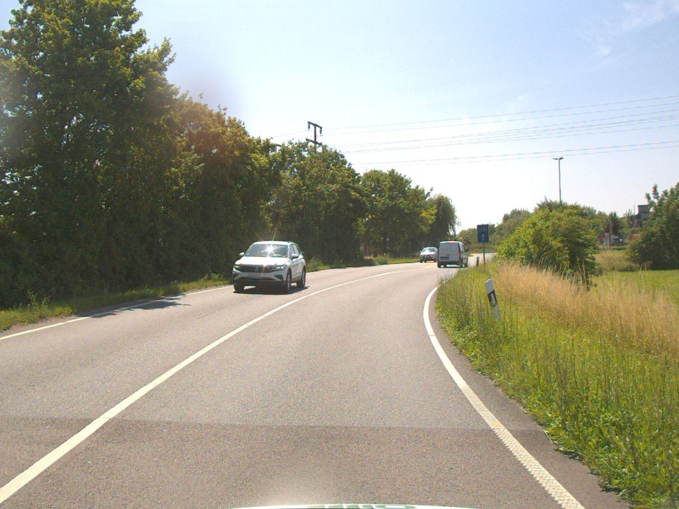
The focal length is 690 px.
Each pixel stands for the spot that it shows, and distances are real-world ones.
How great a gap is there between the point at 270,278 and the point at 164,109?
19.9 feet

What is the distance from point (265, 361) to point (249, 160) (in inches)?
899

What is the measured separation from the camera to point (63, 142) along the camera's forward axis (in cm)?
1849

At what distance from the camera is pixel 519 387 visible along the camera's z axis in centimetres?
728

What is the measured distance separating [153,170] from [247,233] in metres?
11.3

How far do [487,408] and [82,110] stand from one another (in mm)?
14284

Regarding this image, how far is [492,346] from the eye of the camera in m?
9.12

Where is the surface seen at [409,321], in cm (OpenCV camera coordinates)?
(151, 139, 1490)

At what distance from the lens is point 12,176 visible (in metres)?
20.3

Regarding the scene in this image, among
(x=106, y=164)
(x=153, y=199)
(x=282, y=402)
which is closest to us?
(x=282, y=402)

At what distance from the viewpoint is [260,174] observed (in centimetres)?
3452

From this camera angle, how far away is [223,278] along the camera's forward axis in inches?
1020

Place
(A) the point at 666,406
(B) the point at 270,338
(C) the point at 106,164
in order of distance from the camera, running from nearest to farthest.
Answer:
1. (A) the point at 666,406
2. (B) the point at 270,338
3. (C) the point at 106,164

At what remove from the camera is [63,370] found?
8.41 meters

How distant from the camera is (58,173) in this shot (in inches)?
755

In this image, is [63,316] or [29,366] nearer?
[29,366]

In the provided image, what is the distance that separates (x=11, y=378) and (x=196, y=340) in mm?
3712

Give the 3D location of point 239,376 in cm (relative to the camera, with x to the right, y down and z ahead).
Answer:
(-121, 140, 825)

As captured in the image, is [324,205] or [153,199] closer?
[153,199]

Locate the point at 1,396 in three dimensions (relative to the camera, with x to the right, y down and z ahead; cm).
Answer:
(-342, 137, 686)

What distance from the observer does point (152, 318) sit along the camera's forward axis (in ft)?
47.2

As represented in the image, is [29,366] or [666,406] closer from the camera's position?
[666,406]

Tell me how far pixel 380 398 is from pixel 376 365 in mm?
2082
